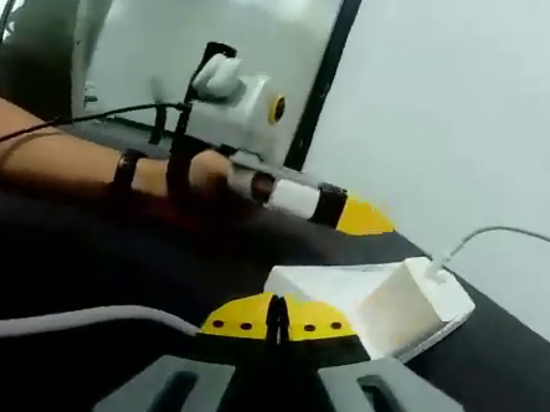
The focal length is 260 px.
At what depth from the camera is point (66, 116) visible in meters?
0.621

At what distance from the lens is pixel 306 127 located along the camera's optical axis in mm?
882

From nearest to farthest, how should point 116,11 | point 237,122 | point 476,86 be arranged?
point 237,122 < point 476,86 < point 116,11

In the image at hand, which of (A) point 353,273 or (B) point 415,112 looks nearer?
(A) point 353,273

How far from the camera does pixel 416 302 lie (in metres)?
0.112

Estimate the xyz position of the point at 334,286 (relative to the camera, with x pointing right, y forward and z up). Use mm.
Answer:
(42, 180, -59)

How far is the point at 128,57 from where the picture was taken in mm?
610

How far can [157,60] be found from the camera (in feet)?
2.114

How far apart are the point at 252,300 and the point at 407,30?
2.412 ft

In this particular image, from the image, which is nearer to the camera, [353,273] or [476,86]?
[353,273]

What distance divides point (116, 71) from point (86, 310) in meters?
0.802

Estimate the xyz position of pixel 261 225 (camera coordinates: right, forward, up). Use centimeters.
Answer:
(-1.7, 32.4, -2.4)

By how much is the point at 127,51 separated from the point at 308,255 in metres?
0.770

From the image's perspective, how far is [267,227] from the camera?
0.325 m

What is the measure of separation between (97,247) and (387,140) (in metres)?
0.604

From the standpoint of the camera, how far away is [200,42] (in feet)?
2.162

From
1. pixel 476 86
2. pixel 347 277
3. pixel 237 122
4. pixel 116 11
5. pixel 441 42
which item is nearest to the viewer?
pixel 237 122

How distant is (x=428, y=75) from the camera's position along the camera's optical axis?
1.514 feet

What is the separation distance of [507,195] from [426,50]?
1.277 ft

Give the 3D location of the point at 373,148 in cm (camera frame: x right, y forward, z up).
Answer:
(24.8, 61.8, 14.1)

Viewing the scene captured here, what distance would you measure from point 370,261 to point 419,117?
363 millimetres

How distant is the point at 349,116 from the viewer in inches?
28.17

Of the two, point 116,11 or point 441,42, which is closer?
point 441,42
